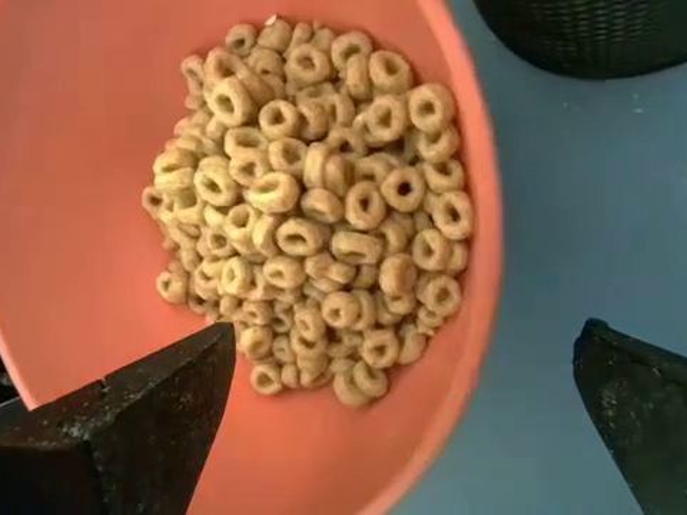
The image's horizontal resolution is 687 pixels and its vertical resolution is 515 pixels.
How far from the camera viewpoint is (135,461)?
0.068 meters

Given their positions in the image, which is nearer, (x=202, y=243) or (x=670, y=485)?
(x=670, y=485)

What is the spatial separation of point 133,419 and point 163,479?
0.052 feet

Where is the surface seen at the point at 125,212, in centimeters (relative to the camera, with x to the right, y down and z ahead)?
(-7.4, -1.5, 15.8)

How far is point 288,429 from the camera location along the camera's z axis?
13.4 centimetres

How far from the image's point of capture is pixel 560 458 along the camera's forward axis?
0.136 meters

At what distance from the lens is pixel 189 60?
0.139m

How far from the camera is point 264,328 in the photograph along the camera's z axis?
0.140 meters

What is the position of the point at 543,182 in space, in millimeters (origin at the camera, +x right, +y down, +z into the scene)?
(56, -21, 128)

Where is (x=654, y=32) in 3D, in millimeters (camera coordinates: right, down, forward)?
(64, -46, 92)

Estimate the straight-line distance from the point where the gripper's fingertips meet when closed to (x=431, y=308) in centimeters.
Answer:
1.1

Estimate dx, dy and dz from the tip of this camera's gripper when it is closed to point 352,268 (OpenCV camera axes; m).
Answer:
(-0.011, -0.016, 0.011)

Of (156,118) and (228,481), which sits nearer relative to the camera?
(228,481)

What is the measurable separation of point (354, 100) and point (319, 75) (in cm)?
1.1

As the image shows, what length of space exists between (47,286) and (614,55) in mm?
166

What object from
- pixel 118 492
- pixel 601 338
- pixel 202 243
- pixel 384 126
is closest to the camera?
pixel 118 492

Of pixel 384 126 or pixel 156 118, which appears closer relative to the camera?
pixel 384 126

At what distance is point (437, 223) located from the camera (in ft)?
0.363

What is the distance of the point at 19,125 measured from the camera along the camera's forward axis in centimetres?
13.0

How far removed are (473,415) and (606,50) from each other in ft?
0.361

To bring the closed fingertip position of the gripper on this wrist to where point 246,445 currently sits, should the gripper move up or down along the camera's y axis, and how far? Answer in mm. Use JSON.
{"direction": "down", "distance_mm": 35}

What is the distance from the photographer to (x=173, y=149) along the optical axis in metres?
0.134

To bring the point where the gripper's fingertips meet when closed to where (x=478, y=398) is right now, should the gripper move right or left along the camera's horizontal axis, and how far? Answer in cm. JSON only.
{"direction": "right", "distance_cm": 3.0}

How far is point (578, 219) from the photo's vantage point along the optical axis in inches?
4.90

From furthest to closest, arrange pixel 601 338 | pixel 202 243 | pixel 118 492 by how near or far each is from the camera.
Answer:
pixel 202 243 → pixel 601 338 → pixel 118 492

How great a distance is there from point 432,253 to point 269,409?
7.1 cm

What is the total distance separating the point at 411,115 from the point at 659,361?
72 millimetres
